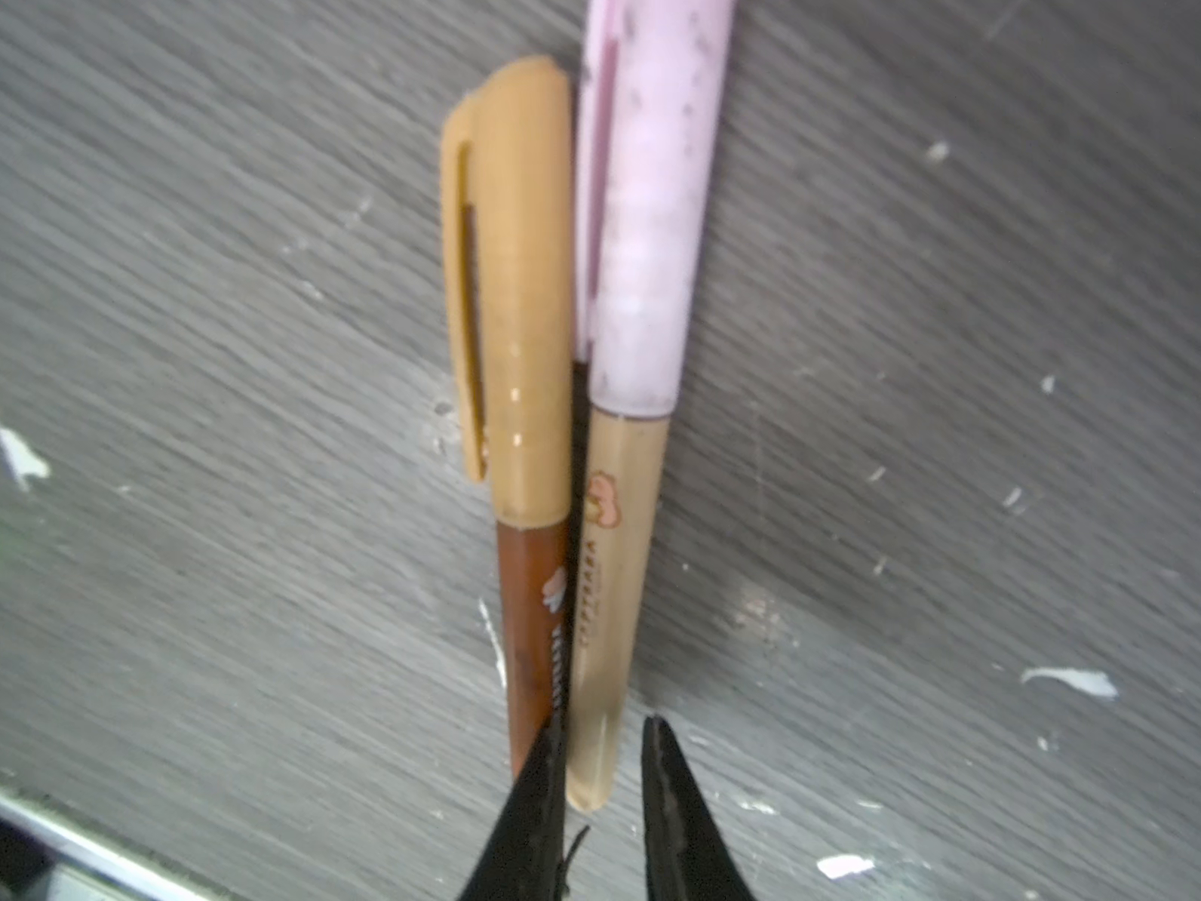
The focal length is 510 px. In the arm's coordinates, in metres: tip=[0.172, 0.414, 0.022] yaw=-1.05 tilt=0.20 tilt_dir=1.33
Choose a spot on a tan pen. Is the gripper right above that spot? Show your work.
Tan pen: pixel (506, 176)
Where the gripper would land: (618, 741)
Gap right in the image ≈ -0.014 m
Gap up in the image ≈ 0.089 m
Image right, in the arm's axes = (cos(yaw), sin(yaw)) = (cos(-1.05), sin(-1.05)) = (0.498, -0.867)
Image up, in the arm's axes = (-sin(yaw), cos(yaw)) = (0.867, 0.498)
Move = gap right * image right + gap up * image up = -0.014 * (0.498, -0.867) + 0.089 * (0.867, 0.498) = (0.070, 0.056) m
Target = tip + move = (0.172, 0.414) + (0.070, 0.056) = (0.242, 0.470) m
Distance to move = sqrt(0.070^2 + 0.056^2) = 0.090 m
Lined up (within 0.02 m)? 0.090 >= 0.02, so no
